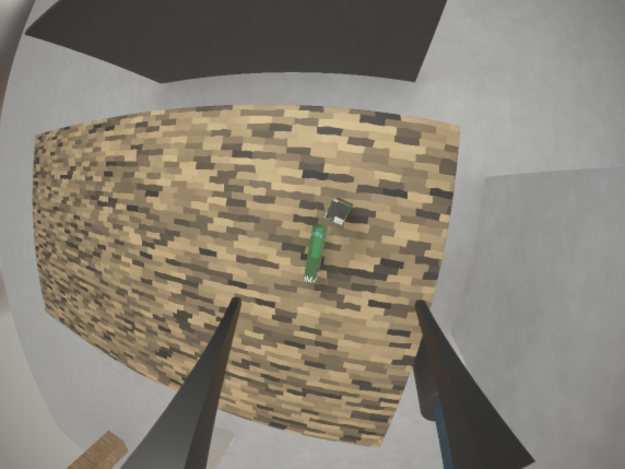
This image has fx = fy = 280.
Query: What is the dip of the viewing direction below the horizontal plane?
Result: Roughly 75 degrees
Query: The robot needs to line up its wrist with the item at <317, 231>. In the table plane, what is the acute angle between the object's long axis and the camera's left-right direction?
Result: Roughly 80 degrees
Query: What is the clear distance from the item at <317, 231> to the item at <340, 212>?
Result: Roughly 0.022 m
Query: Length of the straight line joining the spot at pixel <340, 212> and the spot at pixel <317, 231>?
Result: Roughly 0.065 m
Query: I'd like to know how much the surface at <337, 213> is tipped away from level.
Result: Roughly 0 degrees
